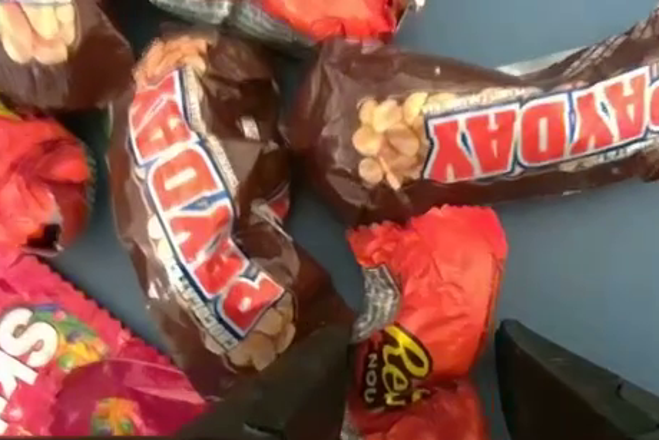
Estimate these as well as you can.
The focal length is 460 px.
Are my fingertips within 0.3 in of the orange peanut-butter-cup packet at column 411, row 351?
no

